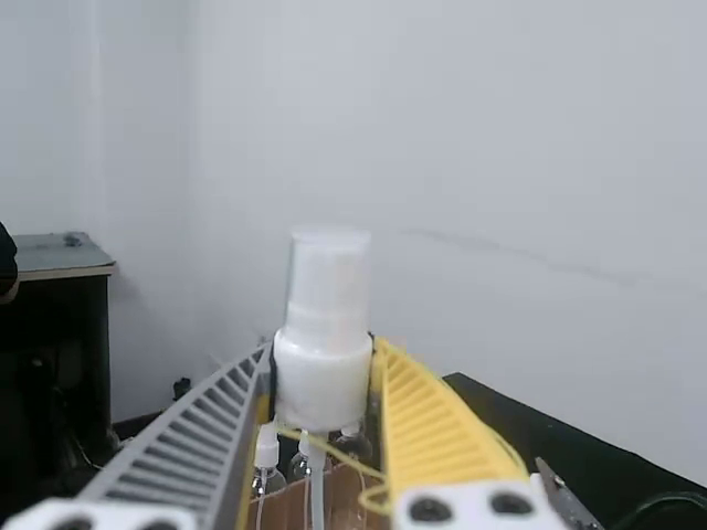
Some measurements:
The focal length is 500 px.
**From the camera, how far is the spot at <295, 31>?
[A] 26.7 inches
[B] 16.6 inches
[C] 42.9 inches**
[C]

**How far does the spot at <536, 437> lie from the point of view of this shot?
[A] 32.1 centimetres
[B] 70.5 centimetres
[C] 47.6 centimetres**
[B]

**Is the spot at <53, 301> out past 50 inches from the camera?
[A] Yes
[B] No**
[A]

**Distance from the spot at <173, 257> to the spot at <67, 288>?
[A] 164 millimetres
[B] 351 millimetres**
[B]

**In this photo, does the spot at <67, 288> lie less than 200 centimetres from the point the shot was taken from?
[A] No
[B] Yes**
[B]

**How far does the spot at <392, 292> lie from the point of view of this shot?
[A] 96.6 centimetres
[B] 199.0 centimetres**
[A]

